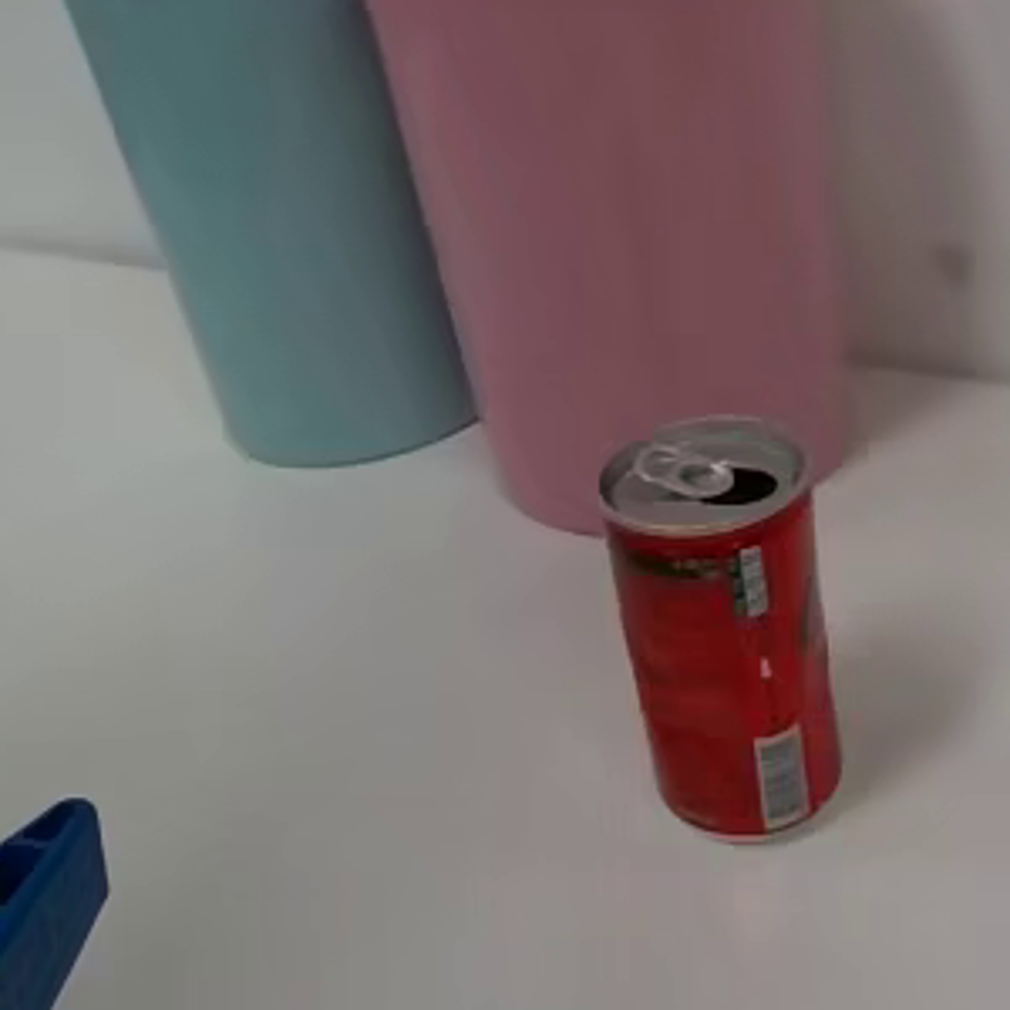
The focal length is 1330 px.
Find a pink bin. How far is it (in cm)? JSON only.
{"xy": [617, 139], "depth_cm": 42.4}
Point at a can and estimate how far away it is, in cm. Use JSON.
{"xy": [715, 557], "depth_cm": 30.7}
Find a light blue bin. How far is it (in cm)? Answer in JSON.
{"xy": [247, 92], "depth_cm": 50.6}
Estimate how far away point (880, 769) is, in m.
0.370
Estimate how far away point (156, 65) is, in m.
0.506
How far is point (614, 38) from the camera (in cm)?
40.7
